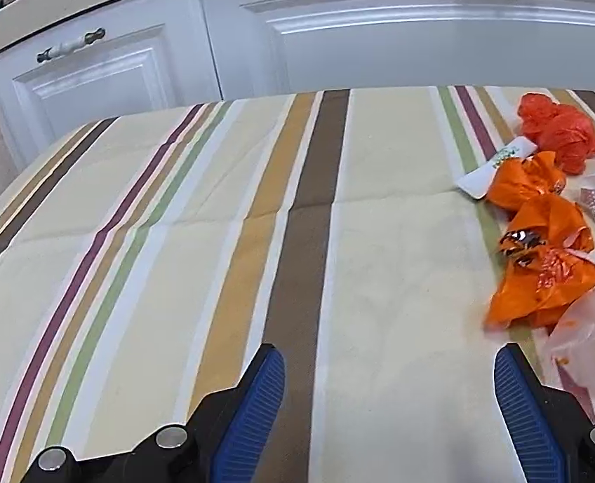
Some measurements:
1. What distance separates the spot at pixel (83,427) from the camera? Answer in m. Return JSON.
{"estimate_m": 0.196}
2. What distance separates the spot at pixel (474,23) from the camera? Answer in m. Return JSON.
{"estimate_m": 0.484}
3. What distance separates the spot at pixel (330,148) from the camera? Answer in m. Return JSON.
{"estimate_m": 0.360}
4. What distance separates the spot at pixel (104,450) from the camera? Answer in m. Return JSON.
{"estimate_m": 0.184}
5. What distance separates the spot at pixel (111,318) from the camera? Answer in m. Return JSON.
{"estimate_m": 0.254}
